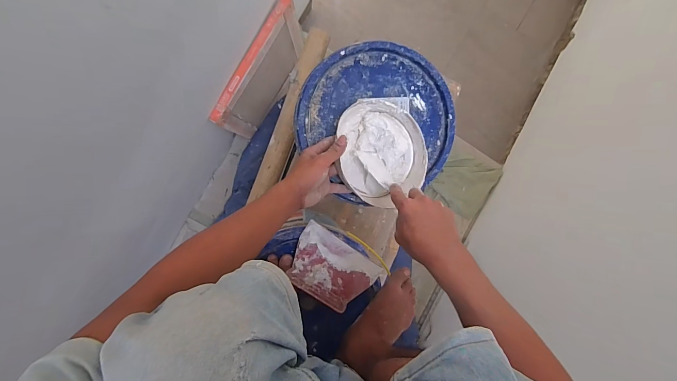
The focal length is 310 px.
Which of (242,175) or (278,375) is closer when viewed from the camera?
(278,375)

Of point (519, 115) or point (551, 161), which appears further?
point (519, 115)

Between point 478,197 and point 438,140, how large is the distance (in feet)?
4.817

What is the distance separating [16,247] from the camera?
59.0cm

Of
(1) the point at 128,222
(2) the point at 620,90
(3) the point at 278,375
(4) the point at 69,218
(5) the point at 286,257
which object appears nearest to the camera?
(3) the point at 278,375

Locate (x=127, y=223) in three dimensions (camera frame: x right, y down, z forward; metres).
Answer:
(-0.677, 0.105, 1.003)

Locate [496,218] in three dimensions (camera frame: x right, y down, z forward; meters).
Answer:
(0.886, 0.158, 1.754)

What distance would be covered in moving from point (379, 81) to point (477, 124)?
168.6 centimetres

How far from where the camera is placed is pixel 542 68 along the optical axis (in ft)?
6.365

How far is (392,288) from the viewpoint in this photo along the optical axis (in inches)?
24.11

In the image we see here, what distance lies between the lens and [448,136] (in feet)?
1.974

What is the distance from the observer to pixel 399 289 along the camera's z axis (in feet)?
2.010

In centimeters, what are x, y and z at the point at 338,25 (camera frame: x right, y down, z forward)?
(0.1, -93.3, 176.7)

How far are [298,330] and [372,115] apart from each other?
14.68 inches

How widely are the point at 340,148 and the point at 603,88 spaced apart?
184.1cm

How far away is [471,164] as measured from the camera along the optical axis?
6.177 feet

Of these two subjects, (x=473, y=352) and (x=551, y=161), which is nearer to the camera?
(x=473, y=352)

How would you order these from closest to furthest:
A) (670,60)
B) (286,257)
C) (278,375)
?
(278,375) < (286,257) < (670,60)

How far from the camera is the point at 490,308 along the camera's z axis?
1.253 ft

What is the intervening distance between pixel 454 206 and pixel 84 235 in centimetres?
175.3

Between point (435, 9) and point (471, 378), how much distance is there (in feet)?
7.135

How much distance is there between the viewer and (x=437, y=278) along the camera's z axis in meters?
0.421

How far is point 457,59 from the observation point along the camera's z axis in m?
1.999
